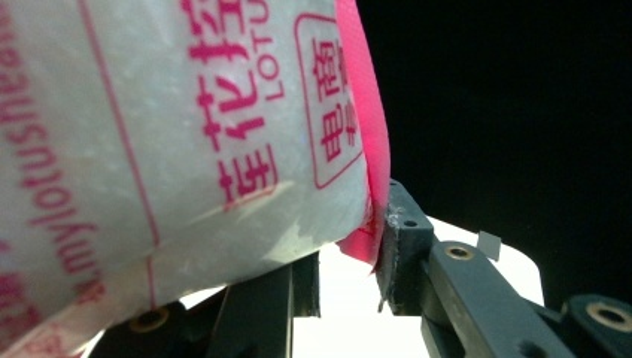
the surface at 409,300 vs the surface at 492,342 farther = the surface at 409,300
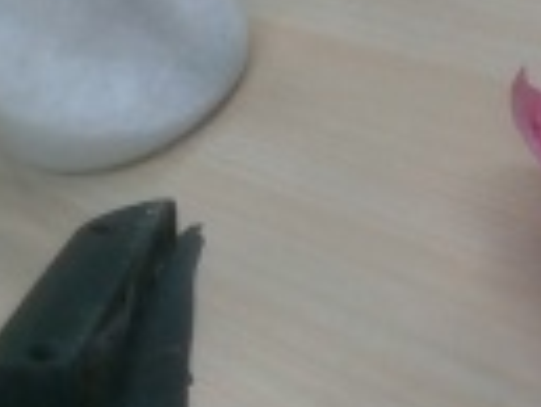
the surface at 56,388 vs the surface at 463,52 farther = the surface at 463,52
